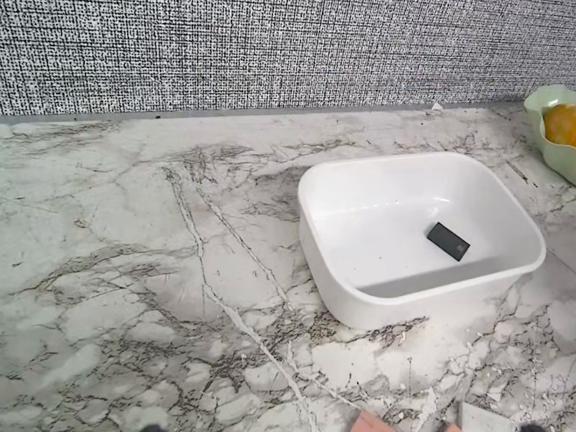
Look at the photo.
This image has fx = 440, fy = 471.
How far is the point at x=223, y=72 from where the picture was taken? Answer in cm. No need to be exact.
56
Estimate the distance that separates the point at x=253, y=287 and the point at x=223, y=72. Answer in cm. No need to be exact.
29
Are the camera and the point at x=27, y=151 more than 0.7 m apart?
no
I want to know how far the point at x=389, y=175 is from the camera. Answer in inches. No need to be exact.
19
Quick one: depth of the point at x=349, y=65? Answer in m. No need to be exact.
0.61
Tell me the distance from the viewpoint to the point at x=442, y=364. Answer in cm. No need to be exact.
38
